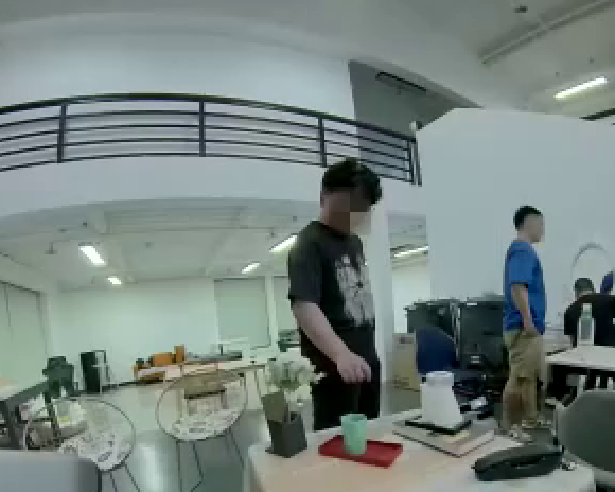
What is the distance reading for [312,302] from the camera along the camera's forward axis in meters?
1.164

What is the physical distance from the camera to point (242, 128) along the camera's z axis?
387.8 cm

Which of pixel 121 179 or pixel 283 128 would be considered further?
pixel 283 128

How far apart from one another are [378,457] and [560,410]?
69.1cm

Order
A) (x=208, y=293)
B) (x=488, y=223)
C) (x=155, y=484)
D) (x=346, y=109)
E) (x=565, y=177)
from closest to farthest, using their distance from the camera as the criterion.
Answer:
(x=155, y=484), (x=565, y=177), (x=488, y=223), (x=346, y=109), (x=208, y=293)

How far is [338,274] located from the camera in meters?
1.319

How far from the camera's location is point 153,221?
382.9cm

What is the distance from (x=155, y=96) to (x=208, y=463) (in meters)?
3.675

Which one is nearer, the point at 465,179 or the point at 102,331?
the point at 465,179

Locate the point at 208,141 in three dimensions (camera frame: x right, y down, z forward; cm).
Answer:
(-105.3, -117.4, 362.1)

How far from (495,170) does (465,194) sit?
46.4 cm

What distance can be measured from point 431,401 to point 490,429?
6.79 inches

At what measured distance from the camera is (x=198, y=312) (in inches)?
219.20

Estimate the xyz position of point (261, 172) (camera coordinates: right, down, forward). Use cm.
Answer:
(-50.2, -82.4, 375.7)

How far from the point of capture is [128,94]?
331.9 centimetres

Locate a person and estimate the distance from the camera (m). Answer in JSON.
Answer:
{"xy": [336, 295], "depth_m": 1.301}

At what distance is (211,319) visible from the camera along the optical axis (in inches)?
219.96

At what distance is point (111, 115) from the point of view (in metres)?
3.233
